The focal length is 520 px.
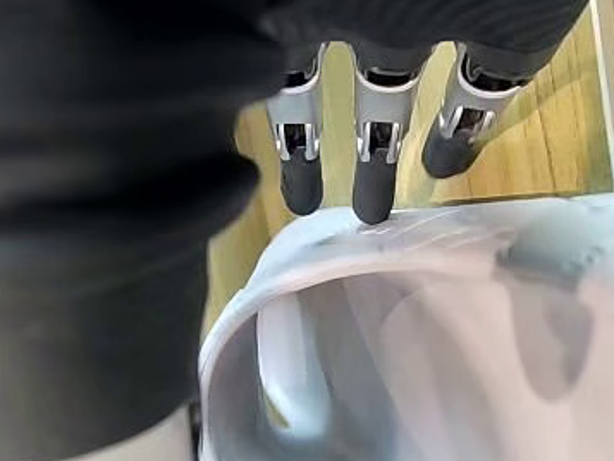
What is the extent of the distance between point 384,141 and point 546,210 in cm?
4.7

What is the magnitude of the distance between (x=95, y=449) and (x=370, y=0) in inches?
2.42

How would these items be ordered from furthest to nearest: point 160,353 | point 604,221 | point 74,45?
point 604,221, point 160,353, point 74,45

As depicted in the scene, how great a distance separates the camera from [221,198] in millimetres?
57

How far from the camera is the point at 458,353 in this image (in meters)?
0.150

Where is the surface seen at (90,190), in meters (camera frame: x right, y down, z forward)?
(-0.019, -0.004, 0.047)

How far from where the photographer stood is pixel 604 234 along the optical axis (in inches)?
4.82

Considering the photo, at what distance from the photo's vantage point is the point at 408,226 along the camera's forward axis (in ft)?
0.469

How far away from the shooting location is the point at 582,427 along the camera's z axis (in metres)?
0.127

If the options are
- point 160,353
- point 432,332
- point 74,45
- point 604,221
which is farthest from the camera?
point 432,332

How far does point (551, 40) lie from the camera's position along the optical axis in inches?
3.18

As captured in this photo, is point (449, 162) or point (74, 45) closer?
point (74, 45)

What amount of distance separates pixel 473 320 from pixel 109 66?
0.125 m

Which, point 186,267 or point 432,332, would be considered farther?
point 432,332

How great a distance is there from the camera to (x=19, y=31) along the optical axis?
0.038 meters

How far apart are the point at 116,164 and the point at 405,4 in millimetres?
42

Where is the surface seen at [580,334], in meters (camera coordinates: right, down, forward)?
(0.066, 0.025, 0.121)

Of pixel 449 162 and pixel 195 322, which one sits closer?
pixel 195 322

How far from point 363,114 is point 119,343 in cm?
8.2

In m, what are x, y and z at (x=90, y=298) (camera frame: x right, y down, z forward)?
(-0.021, 0.007, 0.051)

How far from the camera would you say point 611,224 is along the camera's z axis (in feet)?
0.410

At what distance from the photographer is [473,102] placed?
0.115 metres

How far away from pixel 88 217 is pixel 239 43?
0.070 ft
